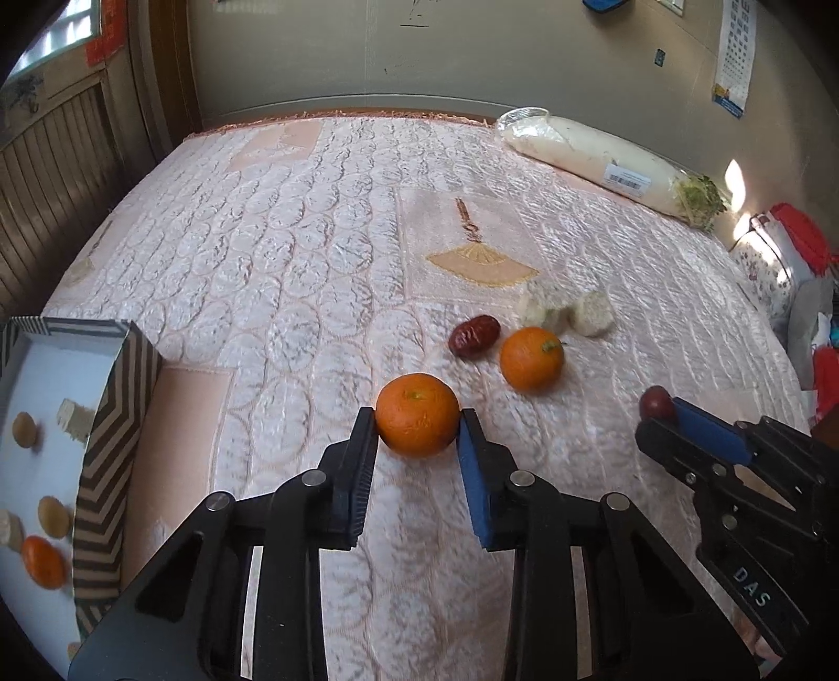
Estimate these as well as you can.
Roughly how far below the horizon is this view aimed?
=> Roughly 55 degrees.
